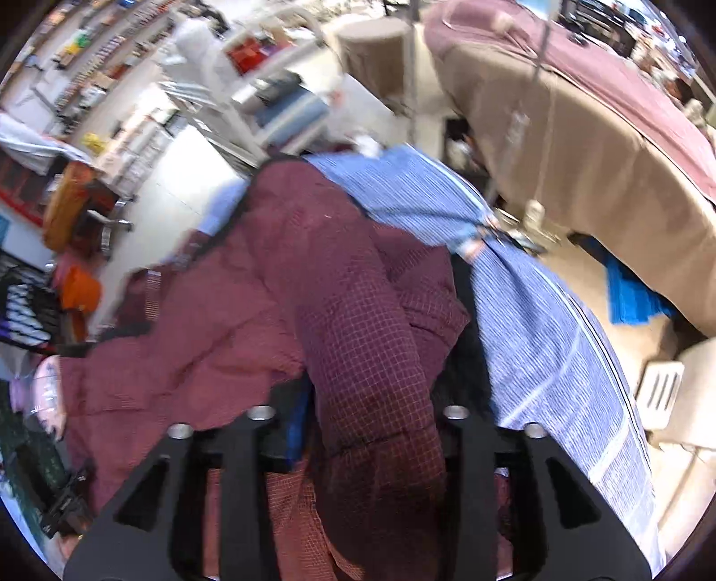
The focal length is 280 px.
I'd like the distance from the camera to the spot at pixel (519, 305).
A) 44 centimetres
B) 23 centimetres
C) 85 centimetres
B
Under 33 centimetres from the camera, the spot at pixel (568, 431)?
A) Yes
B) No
A
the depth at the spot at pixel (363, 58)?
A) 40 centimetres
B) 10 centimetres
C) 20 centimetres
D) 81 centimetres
D
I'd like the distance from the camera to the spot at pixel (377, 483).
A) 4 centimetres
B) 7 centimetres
B
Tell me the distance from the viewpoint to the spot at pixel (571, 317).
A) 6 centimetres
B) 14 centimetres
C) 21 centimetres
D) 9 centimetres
C
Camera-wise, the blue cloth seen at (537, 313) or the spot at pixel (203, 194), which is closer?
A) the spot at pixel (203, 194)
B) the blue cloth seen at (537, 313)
B
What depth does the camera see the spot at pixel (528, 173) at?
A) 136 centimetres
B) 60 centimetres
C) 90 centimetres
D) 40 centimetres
B
